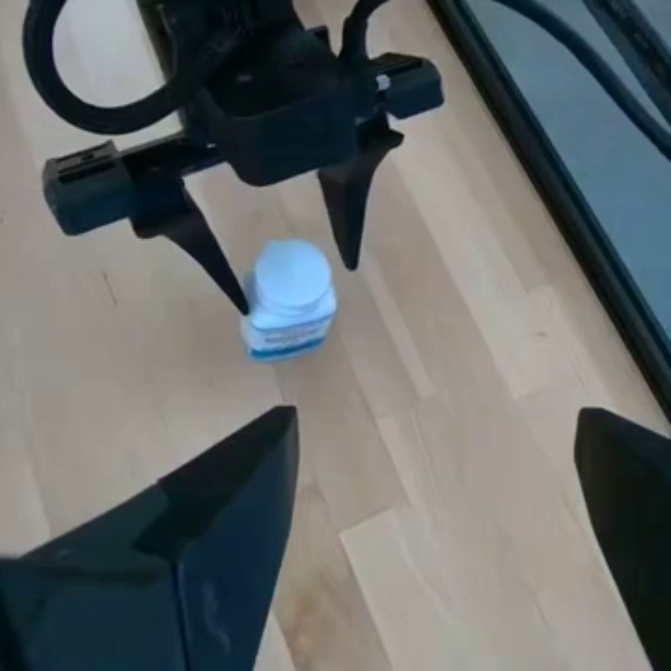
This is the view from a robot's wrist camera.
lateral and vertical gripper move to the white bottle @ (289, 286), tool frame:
6cm to the left, 3cm down
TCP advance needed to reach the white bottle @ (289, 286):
20cm
